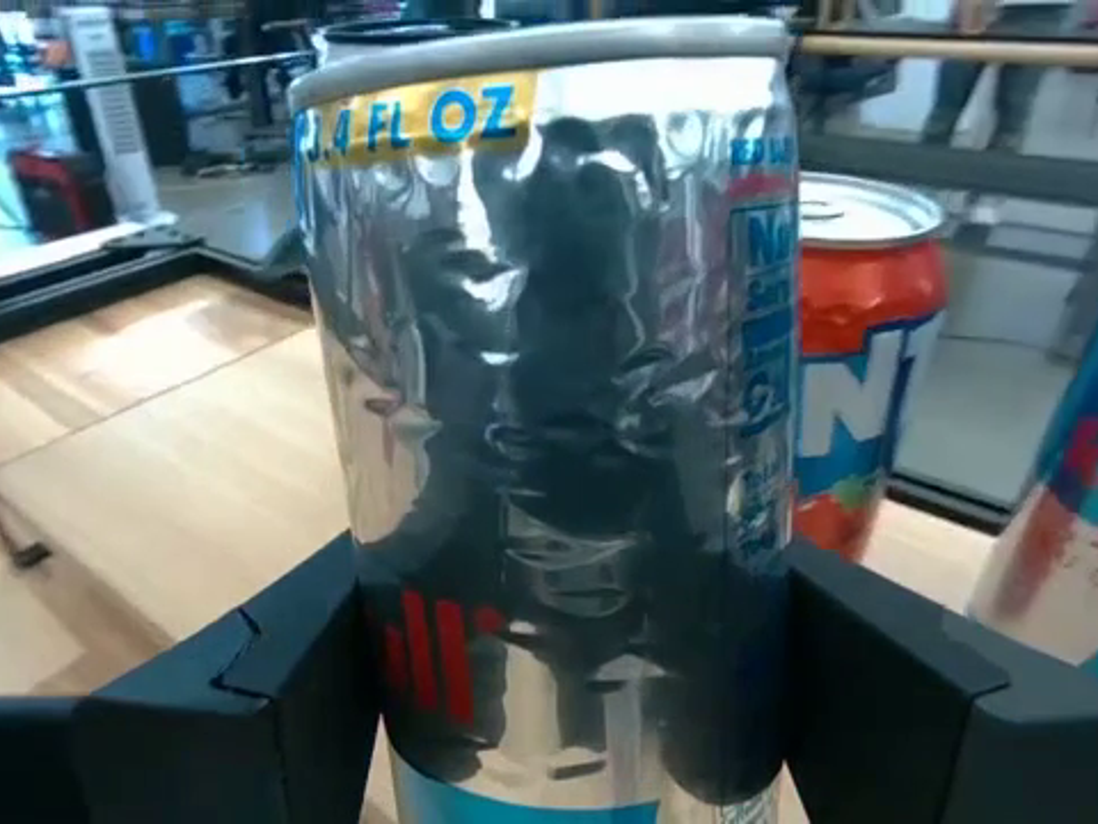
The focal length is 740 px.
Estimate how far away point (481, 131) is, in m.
0.06
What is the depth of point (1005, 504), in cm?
31.5
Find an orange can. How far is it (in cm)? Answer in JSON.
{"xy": [872, 278], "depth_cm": 16.8}
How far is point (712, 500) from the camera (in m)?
0.07
